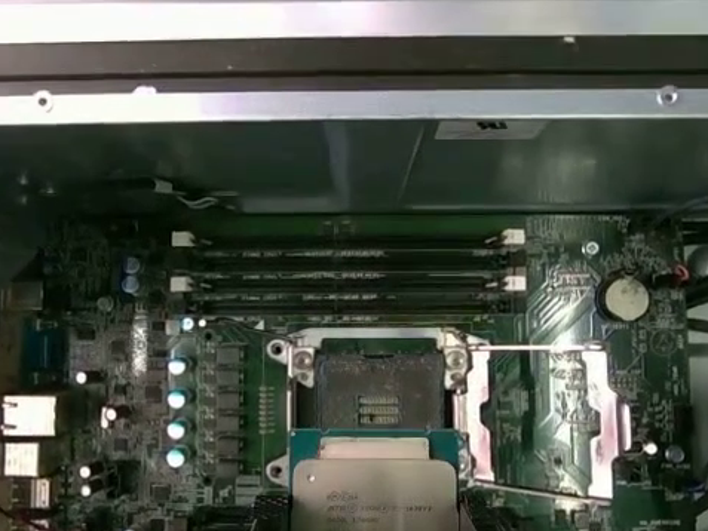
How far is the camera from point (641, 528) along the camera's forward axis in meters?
0.264

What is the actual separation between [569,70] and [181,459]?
220 millimetres

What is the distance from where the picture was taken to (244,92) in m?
0.130

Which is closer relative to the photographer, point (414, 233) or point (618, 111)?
point (618, 111)

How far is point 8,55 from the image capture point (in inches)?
5.13

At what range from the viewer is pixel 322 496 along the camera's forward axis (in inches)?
5.88

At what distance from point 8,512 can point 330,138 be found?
0.699ft

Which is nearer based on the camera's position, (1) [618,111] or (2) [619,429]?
(1) [618,111]

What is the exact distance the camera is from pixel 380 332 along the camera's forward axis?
0.270m

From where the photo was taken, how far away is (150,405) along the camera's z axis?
0.881 ft

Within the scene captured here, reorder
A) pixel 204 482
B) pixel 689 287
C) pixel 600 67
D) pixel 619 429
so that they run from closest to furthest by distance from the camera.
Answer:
pixel 600 67, pixel 619 429, pixel 204 482, pixel 689 287

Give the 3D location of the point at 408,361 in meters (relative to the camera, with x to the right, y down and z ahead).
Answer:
(0.025, 0.044, 0.268)

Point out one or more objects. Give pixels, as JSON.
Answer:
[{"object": "cpu cover", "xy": [598, 423]}]

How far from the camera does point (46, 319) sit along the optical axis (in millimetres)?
270

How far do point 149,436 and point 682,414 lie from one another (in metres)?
0.243

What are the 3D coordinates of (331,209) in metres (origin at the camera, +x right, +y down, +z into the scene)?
(-0.010, -0.025, 0.273)

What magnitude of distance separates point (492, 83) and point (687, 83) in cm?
4.3

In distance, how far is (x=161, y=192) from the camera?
0.787 ft
